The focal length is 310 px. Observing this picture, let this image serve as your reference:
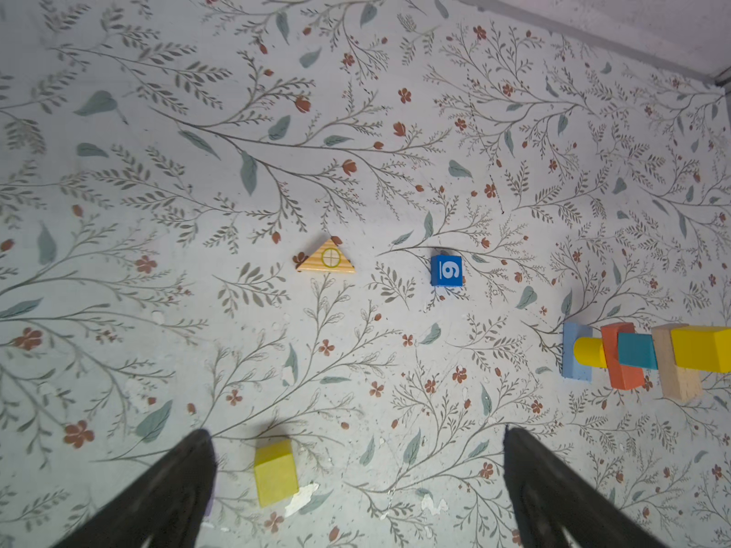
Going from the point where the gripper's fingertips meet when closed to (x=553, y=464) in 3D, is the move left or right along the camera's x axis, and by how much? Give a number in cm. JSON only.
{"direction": "right", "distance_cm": 4.7}

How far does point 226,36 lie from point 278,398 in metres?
0.33

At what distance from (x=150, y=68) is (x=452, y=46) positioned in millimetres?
328

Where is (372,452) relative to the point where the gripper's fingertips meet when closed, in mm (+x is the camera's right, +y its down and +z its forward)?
(8, 108, 199)

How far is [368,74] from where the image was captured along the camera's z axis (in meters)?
0.34

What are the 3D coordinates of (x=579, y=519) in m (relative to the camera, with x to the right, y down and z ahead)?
(0.045, 0.048, 0.065)

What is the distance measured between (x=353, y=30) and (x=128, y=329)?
1.166ft

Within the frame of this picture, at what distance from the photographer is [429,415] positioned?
12.36 inches

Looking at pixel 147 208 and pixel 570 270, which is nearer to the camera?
pixel 147 208

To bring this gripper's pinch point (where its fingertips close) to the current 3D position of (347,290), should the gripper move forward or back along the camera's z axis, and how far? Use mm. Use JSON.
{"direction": "forward", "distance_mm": 210}

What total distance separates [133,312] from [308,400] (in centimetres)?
16.1

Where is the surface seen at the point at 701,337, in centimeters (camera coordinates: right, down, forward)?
(27.5, 4.9, 25.6)

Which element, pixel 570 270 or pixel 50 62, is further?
pixel 570 270

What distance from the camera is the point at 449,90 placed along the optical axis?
0.37 metres

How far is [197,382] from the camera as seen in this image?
0.847 feet

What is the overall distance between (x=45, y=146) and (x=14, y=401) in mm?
185

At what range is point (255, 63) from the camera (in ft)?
0.99

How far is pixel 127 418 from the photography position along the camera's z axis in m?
0.24

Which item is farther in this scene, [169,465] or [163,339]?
[163,339]

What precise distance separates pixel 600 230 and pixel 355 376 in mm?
375

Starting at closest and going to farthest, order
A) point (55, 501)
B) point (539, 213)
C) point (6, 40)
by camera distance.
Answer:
1. point (55, 501)
2. point (6, 40)
3. point (539, 213)

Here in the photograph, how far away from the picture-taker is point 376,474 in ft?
0.96

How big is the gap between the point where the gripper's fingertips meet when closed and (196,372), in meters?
0.22

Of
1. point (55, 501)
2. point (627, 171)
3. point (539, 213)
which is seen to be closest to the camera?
point (55, 501)

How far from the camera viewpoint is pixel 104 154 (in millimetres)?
256

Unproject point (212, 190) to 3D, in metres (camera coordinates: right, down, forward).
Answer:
(-0.139, -0.071, 0.278)

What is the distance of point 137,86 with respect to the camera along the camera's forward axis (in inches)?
10.59
